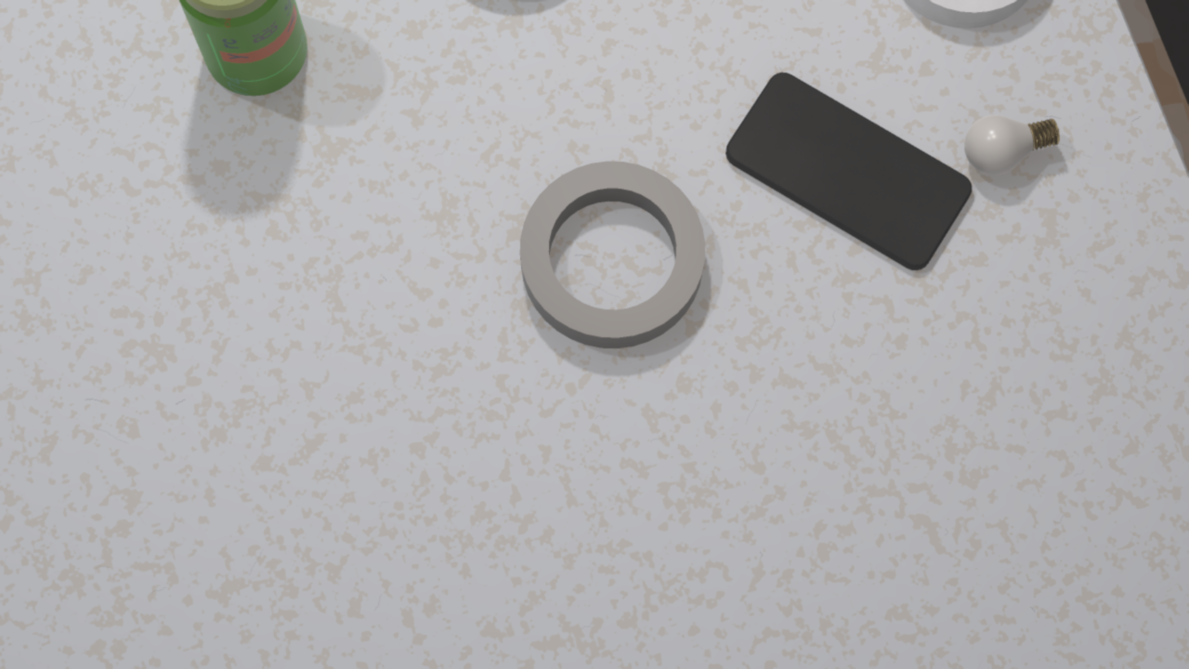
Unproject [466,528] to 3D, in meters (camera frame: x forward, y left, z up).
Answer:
(1.280, 0.075, -0.113)

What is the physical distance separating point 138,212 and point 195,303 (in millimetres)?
69

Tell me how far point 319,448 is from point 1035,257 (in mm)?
445

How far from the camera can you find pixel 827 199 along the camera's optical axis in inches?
52.27

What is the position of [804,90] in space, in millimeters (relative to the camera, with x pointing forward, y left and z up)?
(1347, -129, 150)

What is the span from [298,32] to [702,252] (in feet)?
0.907

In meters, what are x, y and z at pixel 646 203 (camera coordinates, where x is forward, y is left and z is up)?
(1.320, -0.031, 0.079)

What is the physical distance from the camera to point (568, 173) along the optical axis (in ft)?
4.313

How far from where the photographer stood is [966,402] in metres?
1.302

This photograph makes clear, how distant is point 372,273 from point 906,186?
327 millimetres

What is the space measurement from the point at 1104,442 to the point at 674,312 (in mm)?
266

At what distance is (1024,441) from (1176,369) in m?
0.103

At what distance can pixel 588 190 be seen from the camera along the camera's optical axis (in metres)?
1.312

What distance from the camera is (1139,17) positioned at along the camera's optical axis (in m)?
2.063

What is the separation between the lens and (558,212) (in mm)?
1308

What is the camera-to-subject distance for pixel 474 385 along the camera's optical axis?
1.303m

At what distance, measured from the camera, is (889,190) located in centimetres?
133.0

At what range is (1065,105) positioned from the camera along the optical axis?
1.354m
